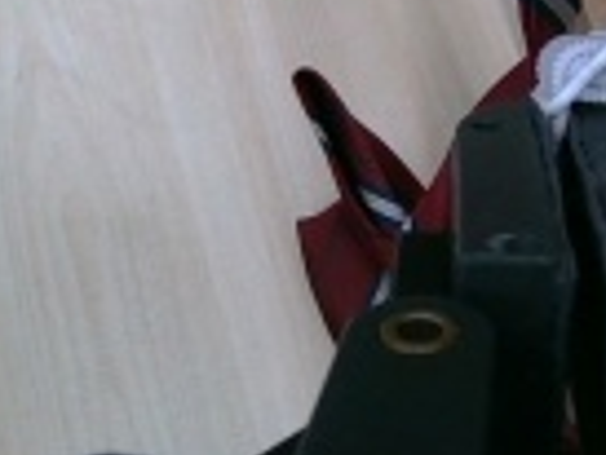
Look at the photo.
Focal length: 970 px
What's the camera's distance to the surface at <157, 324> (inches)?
Approx. 12.1 inches.
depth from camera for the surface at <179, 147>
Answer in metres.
Approx. 0.309 metres.
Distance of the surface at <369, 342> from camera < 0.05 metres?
No.
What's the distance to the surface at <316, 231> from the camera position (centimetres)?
Approx. 29.2 centimetres.
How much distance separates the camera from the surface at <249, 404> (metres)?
Approx. 0.300 metres.
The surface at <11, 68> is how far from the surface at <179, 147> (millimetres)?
Approx. 62 millimetres.
